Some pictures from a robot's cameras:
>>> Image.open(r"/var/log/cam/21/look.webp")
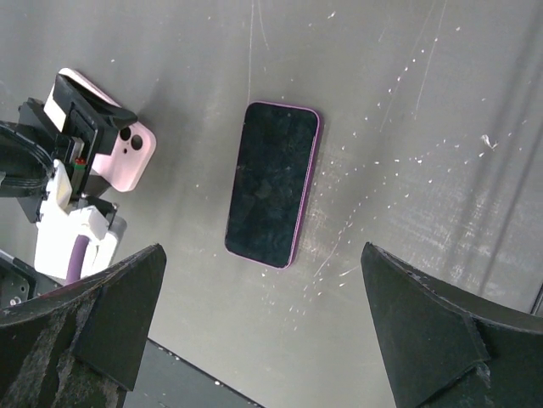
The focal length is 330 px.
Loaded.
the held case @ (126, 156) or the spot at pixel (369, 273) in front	The spot at pixel (369, 273)
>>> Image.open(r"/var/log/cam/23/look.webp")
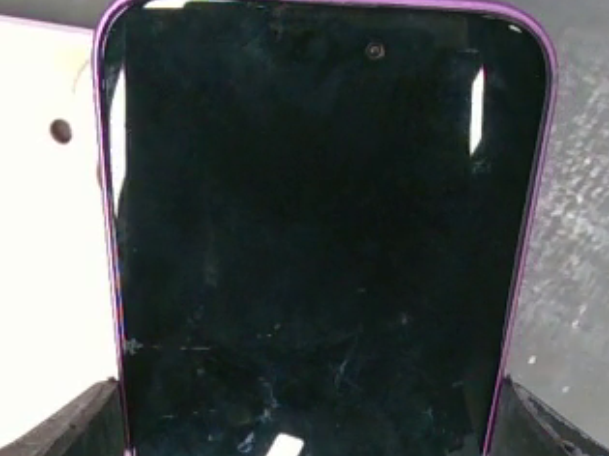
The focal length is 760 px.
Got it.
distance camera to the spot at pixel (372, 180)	12.2 centimeters
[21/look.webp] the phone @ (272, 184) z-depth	30.2 centimeters
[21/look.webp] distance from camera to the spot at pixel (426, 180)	26.7 centimeters
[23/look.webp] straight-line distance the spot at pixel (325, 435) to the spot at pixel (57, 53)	10.8 centimeters
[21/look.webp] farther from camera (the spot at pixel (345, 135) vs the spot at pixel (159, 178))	The spot at pixel (159, 178)
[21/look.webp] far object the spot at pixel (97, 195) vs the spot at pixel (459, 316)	The spot at pixel (97, 195)
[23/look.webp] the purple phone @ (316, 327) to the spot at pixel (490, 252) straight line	3.2 centimeters
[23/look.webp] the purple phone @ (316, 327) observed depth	13.1 centimeters
